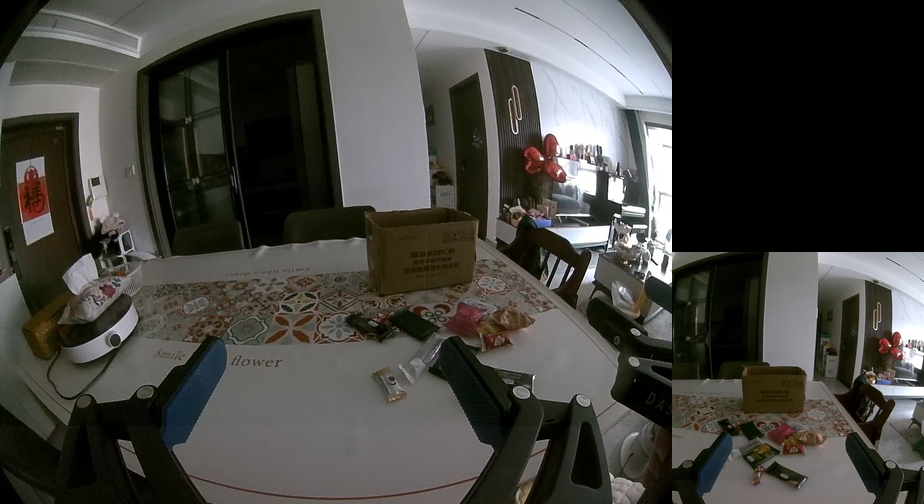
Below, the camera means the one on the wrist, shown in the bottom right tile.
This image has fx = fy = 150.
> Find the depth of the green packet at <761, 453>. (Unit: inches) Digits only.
13.2
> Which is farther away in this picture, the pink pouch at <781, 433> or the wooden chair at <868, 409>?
wooden chair
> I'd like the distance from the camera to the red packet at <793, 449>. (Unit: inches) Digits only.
13.8
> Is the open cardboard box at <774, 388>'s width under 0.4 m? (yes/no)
yes
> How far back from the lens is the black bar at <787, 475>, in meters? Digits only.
0.279
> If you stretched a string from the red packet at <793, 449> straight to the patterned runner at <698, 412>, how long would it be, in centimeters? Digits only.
41.5
